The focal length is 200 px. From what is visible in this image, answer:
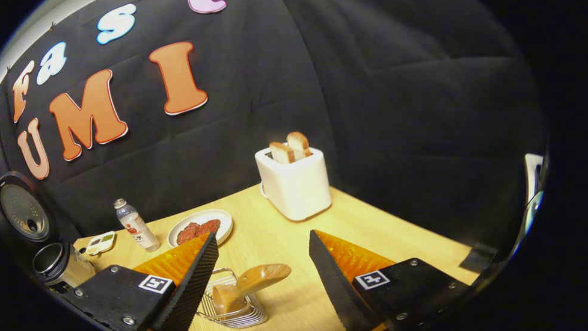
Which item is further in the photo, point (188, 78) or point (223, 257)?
point (188, 78)

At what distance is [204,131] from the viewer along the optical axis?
0.614m

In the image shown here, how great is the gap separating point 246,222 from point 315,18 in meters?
0.879

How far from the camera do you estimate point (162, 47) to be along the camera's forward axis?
435mm

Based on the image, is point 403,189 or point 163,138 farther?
point 403,189

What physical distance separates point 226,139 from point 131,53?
547 millimetres

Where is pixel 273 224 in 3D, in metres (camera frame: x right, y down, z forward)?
(-0.047, 0.168, 0.455)

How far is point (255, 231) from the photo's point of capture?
1.459 ft

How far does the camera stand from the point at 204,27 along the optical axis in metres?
0.482

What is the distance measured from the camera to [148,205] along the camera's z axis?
575 mm

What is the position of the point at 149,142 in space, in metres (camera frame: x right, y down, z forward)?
(-0.502, -0.084, 0.524)

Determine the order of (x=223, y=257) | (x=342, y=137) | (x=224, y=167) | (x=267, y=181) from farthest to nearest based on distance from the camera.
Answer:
(x=342, y=137)
(x=224, y=167)
(x=267, y=181)
(x=223, y=257)

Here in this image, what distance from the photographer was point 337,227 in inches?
15.25

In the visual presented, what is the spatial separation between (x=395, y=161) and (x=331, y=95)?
0.387 metres

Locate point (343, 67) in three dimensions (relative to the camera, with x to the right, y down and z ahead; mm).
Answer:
(203, -406, 619)

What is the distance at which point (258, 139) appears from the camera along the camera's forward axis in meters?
0.722

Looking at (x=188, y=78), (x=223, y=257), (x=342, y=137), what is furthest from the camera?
(x=342, y=137)

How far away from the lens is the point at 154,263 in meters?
0.076

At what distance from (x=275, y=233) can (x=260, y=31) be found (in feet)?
2.669

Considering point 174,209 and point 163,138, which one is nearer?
point 163,138

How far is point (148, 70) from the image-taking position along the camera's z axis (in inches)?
17.41

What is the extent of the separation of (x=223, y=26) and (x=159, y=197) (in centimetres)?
81.0

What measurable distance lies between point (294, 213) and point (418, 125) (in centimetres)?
48.7
